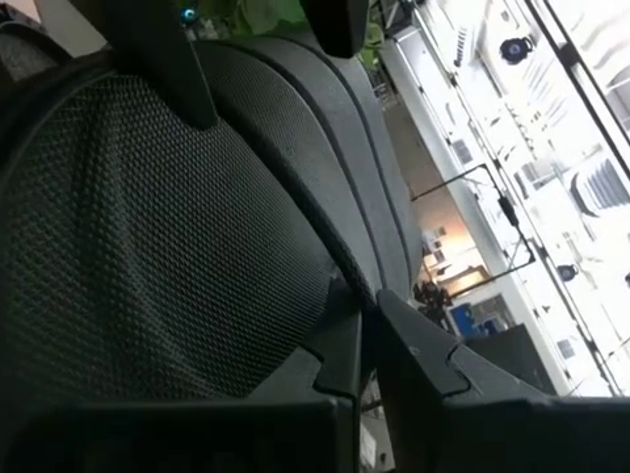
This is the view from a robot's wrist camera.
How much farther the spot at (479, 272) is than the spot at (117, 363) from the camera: 12.7 ft.
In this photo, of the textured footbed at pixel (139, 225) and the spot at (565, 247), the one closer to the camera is the textured footbed at pixel (139, 225).
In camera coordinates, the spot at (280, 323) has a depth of 0.4 ft.
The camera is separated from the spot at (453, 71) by 14.1 ft.
